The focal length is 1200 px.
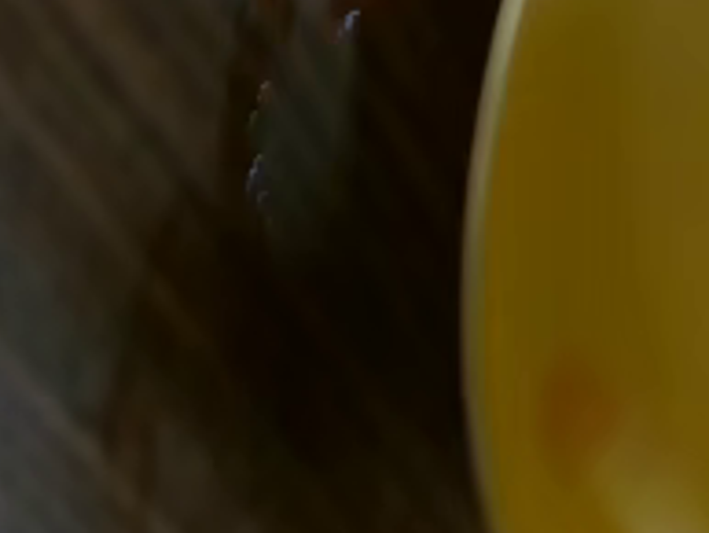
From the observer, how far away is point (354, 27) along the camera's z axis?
115mm

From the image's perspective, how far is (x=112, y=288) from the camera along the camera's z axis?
0.385ft

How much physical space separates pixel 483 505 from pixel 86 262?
0.047 meters

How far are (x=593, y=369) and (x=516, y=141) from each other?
25 millimetres

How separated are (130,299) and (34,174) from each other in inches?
0.53

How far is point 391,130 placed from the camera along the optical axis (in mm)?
118

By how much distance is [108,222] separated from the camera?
0.116 meters

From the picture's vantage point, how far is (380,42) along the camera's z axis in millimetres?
115

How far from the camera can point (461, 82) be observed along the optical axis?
0.118 metres

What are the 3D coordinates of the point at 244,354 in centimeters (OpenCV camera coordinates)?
(-1.0, 0.9, 12.1)

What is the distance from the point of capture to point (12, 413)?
119 millimetres

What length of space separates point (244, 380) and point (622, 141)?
43mm

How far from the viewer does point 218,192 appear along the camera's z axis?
0.117 meters

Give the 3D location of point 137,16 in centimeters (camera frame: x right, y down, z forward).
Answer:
(-1.7, -2.1, 11.1)

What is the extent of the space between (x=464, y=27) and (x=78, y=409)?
1.98 inches

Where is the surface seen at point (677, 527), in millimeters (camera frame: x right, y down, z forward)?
(35, 29, 126)

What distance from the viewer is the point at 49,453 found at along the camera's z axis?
4.74 inches

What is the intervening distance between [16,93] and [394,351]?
4.0 centimetres
